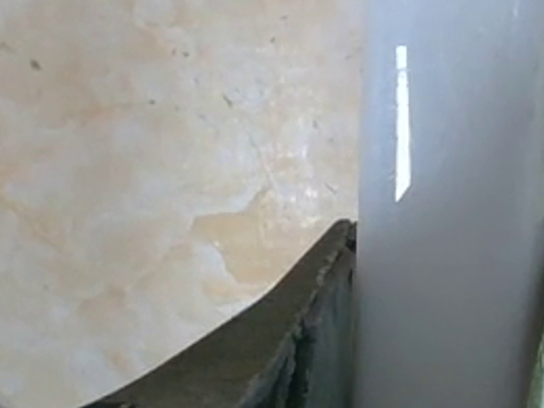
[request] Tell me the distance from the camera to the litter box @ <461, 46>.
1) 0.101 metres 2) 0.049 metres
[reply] 1) 0.101 metres
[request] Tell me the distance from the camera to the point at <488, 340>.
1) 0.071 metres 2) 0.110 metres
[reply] 2) 0.110 metres
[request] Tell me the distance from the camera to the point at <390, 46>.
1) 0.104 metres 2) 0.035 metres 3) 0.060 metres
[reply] 1) 0.104 metres
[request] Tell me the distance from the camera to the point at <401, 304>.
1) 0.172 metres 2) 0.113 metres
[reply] 2) 0.113 metres
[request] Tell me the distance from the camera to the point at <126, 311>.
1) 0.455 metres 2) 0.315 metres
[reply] 2) 0.315 metres
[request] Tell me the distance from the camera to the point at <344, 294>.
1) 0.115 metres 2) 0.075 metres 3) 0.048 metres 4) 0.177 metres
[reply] 1) 0.115 metres
